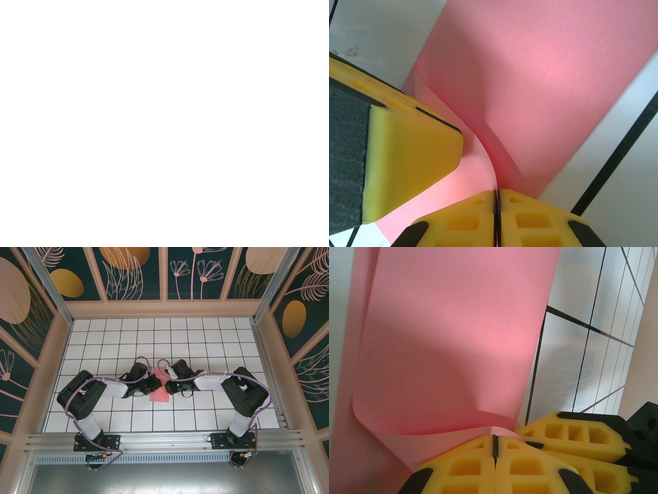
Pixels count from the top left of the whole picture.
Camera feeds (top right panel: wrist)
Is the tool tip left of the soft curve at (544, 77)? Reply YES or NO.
YES.
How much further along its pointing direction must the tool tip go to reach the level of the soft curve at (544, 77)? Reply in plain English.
The fingertips would come level with the soft curve at (544, 77) after a forward move of 1.9 centimetres.
